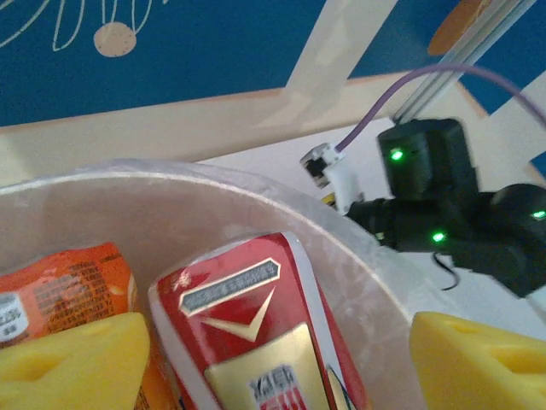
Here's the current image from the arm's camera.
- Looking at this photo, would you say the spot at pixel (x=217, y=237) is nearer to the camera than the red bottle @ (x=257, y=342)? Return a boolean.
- False
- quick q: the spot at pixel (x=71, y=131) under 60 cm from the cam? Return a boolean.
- True
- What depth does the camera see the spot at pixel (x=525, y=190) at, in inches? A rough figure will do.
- From the lens, the spot at pixel (x=525, y=190) is about 11 in away.
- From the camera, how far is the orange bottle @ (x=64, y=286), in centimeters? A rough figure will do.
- The orange bottle @ (x=64, y=286) is at a depth of 12 cm.
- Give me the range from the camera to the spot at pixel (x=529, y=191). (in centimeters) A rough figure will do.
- The distance from the camera to the spot at pixel (x=529, y=191) is 27 cm.
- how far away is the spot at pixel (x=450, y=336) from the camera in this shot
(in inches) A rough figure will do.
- The spot at pixel (x=450, y=336) lies at roughly 3 in from the camera.
